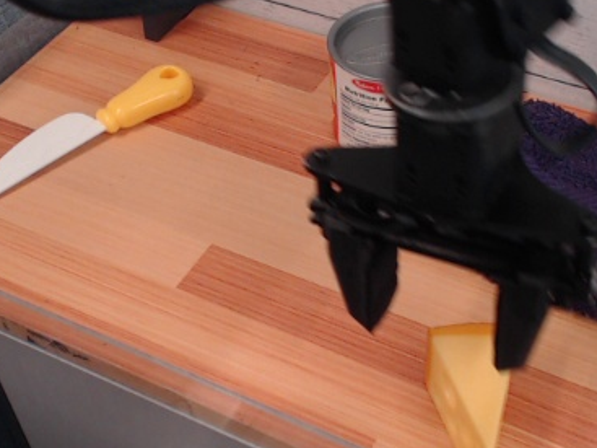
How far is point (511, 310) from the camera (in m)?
0.324
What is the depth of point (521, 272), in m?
0.314
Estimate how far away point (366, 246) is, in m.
0.343
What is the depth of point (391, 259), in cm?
37.0
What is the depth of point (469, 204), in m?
0.309
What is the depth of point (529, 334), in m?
0.328
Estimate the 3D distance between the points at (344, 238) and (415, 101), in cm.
7.3
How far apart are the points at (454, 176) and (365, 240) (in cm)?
4.9
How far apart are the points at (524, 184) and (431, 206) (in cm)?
3.2
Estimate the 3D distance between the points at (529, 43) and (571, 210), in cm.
6.0
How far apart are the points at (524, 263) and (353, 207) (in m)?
0.063
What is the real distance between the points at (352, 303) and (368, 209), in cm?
3.8
